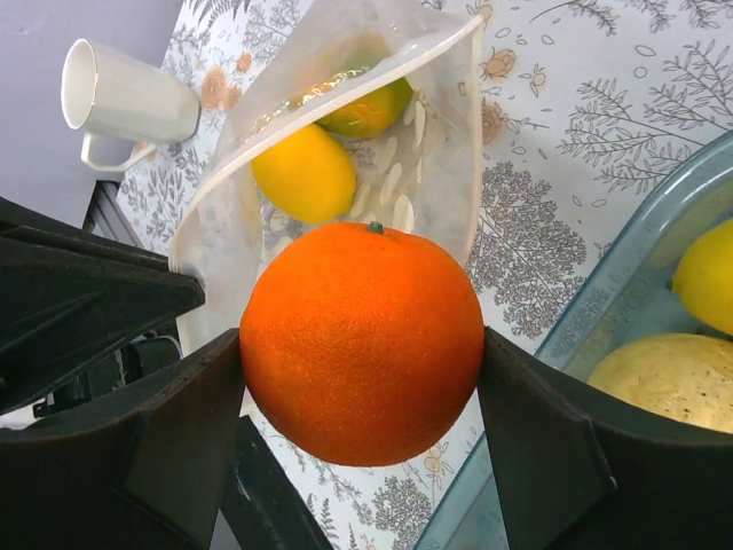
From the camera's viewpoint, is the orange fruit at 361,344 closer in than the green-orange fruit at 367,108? yes
